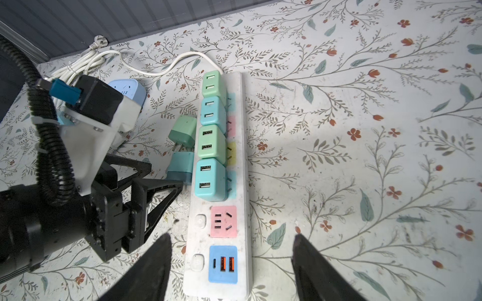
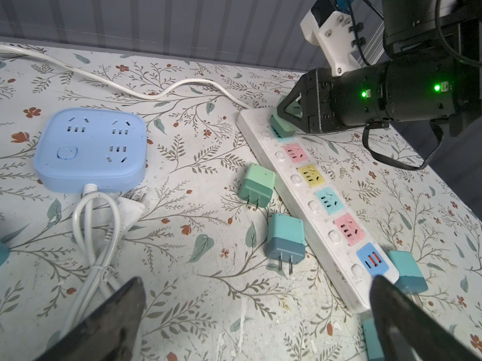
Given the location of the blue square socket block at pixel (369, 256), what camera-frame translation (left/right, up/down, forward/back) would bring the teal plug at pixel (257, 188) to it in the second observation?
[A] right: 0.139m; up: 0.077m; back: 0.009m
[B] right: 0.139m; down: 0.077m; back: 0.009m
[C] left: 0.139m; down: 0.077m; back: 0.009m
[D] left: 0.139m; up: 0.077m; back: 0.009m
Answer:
B
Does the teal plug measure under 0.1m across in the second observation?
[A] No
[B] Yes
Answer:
B
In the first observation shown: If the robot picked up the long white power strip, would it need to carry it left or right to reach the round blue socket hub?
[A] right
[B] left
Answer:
B
